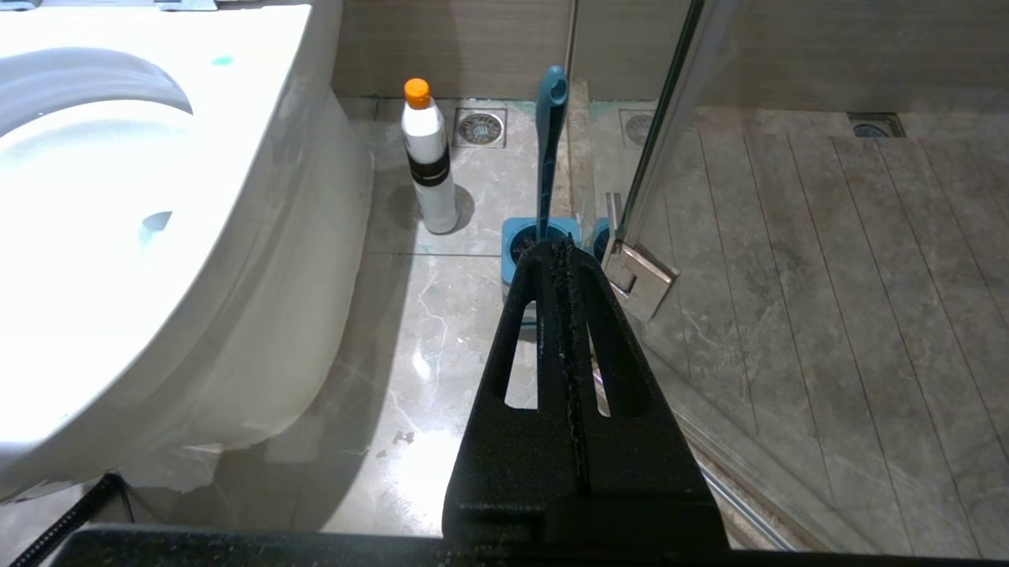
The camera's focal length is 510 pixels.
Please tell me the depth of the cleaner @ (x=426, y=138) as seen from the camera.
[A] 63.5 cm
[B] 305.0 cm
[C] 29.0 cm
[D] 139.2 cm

[A]

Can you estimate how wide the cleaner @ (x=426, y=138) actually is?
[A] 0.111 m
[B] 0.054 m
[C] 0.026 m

[B]

